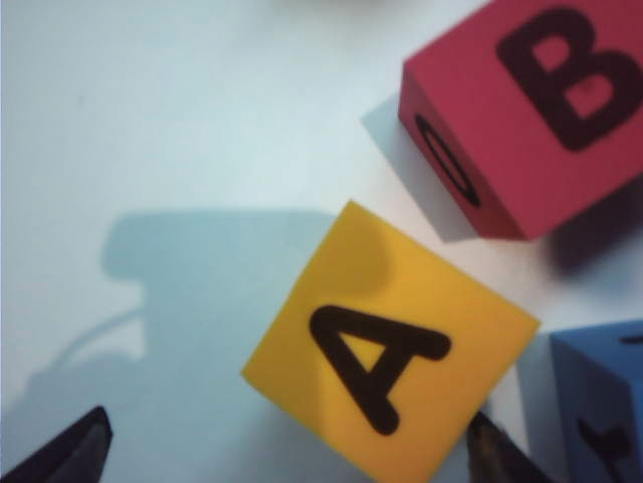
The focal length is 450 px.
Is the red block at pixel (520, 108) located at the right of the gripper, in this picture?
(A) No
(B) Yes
B
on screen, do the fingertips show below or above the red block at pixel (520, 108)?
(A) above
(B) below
B
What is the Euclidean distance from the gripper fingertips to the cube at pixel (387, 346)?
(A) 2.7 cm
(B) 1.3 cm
A
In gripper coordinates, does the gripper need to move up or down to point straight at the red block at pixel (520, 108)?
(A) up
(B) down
A
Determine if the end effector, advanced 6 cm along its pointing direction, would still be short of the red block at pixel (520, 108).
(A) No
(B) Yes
A
